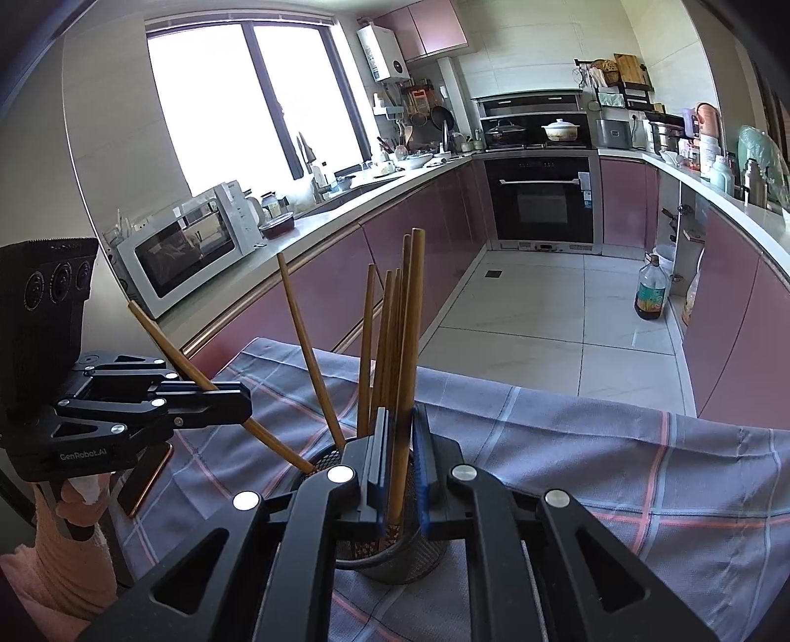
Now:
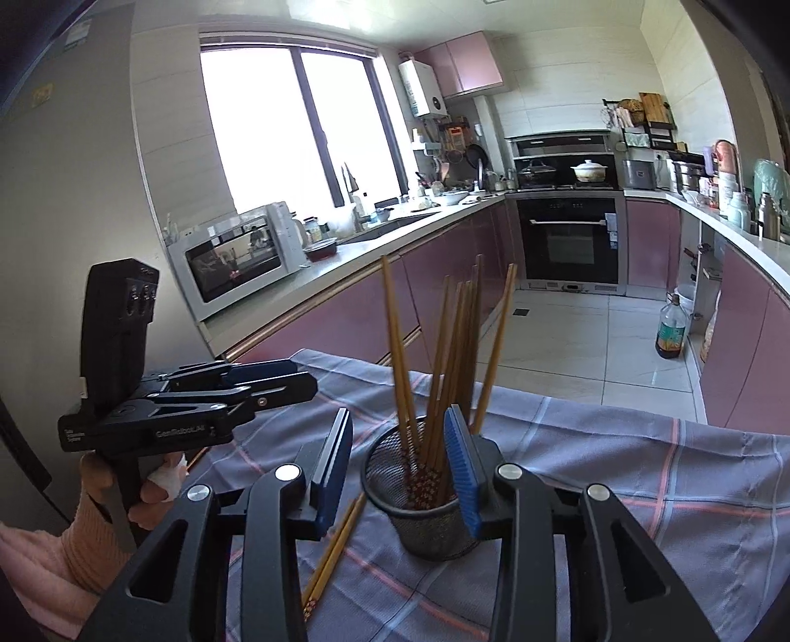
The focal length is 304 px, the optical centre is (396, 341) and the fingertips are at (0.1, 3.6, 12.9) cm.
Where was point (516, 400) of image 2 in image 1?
[480, 392]
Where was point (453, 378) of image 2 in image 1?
[385, 373]
